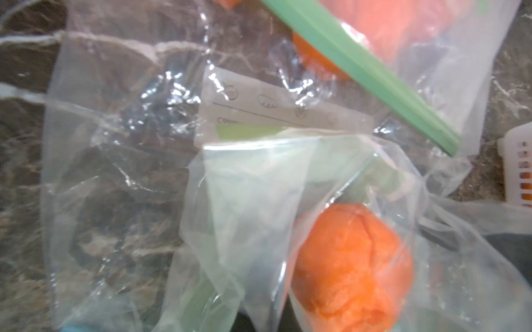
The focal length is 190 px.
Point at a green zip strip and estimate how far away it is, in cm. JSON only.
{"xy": [303, 14], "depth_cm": 6.6}
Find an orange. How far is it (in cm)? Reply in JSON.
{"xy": [353, 273], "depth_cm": 8.9}
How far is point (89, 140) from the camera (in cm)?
9.7
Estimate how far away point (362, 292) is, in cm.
8.6
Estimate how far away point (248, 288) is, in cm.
7.6
